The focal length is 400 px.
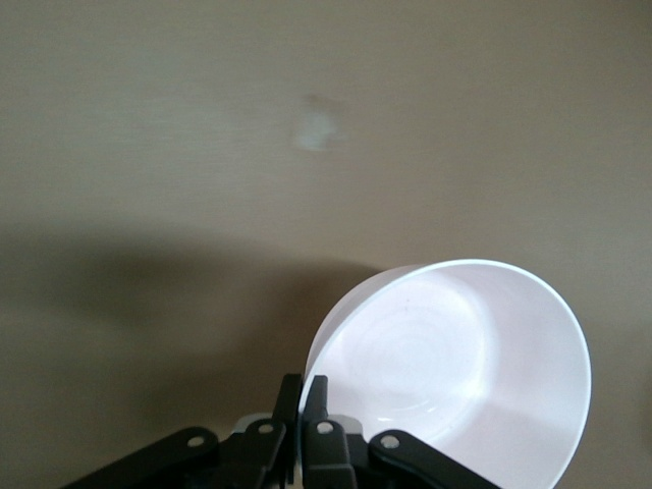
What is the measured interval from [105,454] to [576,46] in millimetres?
356

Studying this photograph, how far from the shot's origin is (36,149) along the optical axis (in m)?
0.164

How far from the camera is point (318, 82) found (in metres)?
0.199

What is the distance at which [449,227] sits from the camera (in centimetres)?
23.5

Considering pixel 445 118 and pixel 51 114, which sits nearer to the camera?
pixel 51 114

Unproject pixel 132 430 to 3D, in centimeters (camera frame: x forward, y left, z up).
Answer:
(18.9, 9.5, -8.8)

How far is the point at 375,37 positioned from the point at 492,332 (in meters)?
0.161

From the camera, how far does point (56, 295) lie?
17.2 centimetres

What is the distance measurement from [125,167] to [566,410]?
215mm

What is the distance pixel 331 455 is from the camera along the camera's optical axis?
101mm

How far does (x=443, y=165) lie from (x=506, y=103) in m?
0.059

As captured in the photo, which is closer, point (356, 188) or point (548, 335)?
point (548, 335)

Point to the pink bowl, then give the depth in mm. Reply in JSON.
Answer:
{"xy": [458, 378], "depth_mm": 189}

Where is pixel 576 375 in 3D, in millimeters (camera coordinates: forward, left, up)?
(156, -99, -51)

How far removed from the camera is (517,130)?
24.3 cm

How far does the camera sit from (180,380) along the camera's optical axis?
19.4cm

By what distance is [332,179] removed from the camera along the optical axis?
0.681 feet
